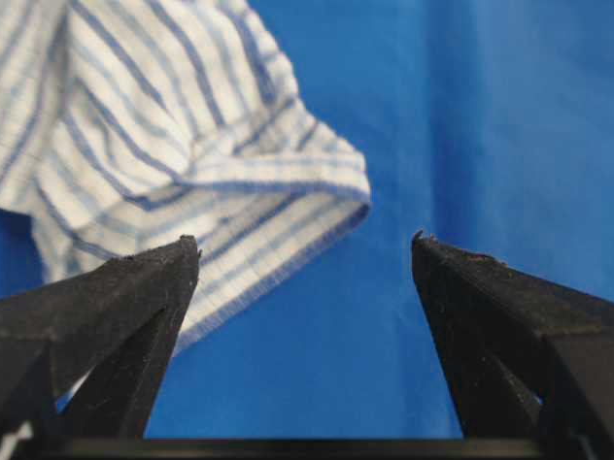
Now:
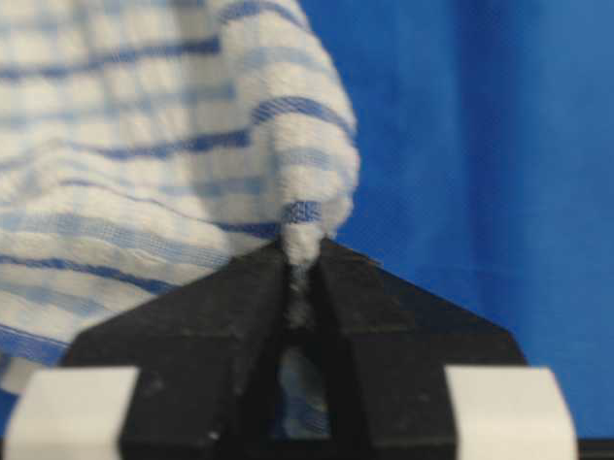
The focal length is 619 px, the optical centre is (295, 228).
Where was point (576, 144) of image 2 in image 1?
[519, 238]
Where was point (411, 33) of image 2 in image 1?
[417, 160]
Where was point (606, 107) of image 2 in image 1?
[539, 216]
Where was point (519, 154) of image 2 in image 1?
[482, 242]
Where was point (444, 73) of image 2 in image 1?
[436, 186]
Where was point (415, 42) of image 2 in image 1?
[419, 165]
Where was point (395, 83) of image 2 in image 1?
[405, 191]
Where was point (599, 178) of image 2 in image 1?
[533, 261]
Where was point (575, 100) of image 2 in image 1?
[520, 210]
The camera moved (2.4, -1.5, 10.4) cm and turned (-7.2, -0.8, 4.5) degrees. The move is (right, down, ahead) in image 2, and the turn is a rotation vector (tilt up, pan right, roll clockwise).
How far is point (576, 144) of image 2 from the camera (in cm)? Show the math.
In image 1: (519, 238)
Lens distortion: small
Corrected for the turn = (519, 238) rotated by (7.2, 0.8, -4.5) degrees = (528, 142)
Shift in x = 528 - 576 = -48 px
Pixels from centre = 528 - 295 = 233 px
Depth = (focal length × move right - pixels from centre × move ahead) / shift = (619 × 2.4 - 233 × 10.4) / (-48) = (1485.6 - 2423.2) / (-48) = -937.6 / (-48) = 19.5 cm
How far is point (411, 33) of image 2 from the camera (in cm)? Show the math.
In image 1: (417, 160)
Lens distortion: small
Corrected for the turn = (417, 160) rotated by (7.2, 0.8, -4.5) degrees = (420, 69)
Shift in y = 69 - 33 = 36 px
Pixels from centre = 69 - 228 = -159 px
Depth = (focal length × move down - pixels from centre × move ahead) / shift = (619 × (-1.5) - (-159) × 10.4) / 36 = (-928.5 - (-1653.6)) / 36 = 725.1 / 36 = 20.1 cm
